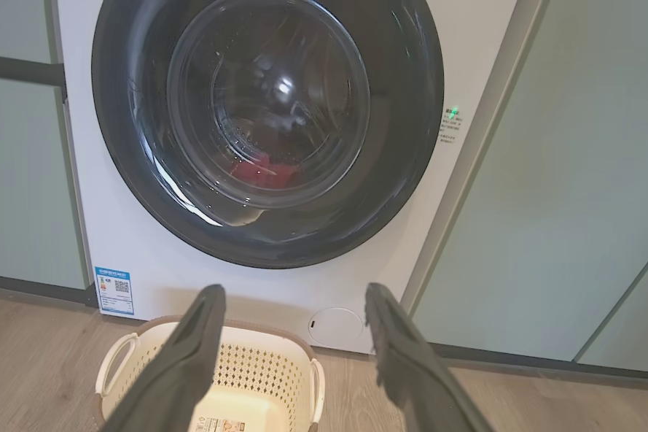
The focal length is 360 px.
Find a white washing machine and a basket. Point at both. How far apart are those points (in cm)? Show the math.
White washing machine: pixel (270, 114), depth ≈ 55.0 cm
Basket: pixel (260, 407), depth ≈ 64.6 cm
Offset in the image plane ≈ 49.5 cm
Depth offset = 64.6 - 55.0 = 9.6 cm
Total distance = √(offset in the image plane² + depth offset²) = √(49.5² + 9.6²) = 50.4 cm
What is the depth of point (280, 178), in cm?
59.3
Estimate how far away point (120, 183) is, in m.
0.590
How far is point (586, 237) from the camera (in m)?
0.627
